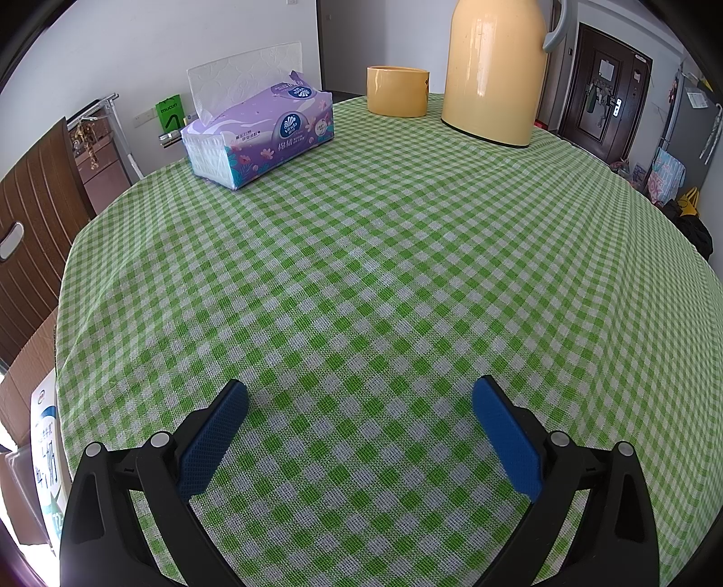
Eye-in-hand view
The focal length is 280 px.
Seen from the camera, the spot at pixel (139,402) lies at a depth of 10.2 cm.
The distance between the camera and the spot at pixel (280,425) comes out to 10.2 cm.
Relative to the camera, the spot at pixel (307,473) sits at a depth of 9.0 cm.
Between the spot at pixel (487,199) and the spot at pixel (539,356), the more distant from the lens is the spot at pixel (487,199).
